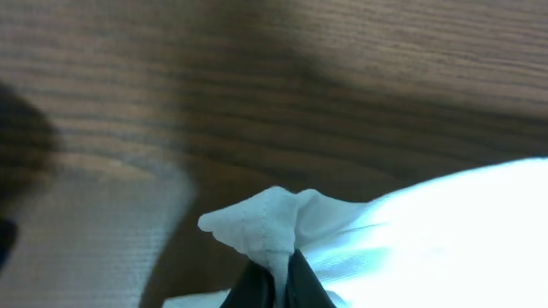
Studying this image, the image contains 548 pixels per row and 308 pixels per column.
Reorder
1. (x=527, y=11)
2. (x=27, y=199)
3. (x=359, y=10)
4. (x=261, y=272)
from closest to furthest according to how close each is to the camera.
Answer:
(x=261, y=272), (x=27, y=199), (x=359, y=10), (x=527, y=11)

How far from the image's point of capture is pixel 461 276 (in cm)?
21.3

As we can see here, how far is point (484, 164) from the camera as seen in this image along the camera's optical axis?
226 mm

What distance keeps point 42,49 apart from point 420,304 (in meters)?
0.297

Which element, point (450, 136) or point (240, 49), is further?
point (450, 136)

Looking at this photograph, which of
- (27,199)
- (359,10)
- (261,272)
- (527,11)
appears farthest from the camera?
(527,11)

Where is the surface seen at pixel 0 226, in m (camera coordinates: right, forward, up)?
(-0.158, 0.173, -0.042)

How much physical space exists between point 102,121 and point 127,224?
65mm

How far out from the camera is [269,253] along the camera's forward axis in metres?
0.083

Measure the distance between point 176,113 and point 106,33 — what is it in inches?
2.50

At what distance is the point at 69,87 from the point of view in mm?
179

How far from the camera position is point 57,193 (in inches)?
6.99

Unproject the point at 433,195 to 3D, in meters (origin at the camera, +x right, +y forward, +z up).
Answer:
(0.108, 0.199, -0.028)

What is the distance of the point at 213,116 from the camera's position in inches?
7.59

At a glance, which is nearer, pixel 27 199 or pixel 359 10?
pixel 27 199

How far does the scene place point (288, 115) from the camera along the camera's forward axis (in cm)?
20.1

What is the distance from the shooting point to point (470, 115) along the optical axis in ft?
0.737

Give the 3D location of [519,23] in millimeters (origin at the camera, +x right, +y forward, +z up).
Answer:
(194, 232, 104)

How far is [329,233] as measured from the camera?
0.189m

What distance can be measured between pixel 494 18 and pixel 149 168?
0.910ft

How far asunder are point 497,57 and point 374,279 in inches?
7.68

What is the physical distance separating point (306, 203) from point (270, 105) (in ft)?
0.225

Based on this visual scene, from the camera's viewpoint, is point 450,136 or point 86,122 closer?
point 86,122
